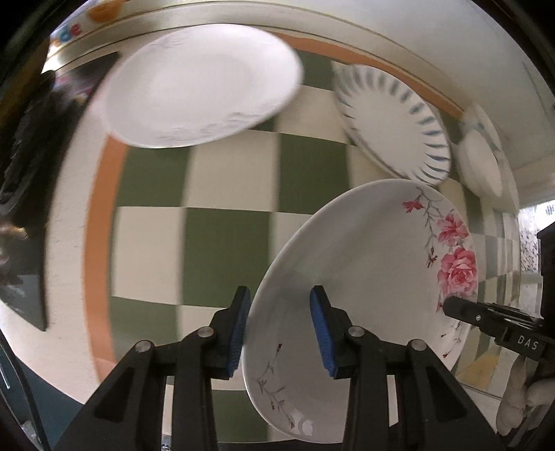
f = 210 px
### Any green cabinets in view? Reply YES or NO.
NO.

### Give the pixel coordinates of the plain white plate.
<201, 86>

### Find a blue-striped plate and give the pixel.
<392, 125>

### Find out if the surface at <145, 111> is farther than 0.089 m from the camera
Reply YES or NO.
YES.

### is the camera less than 0.07 m away from the surface at <135, 280>
Reply YES or NO.
NO.

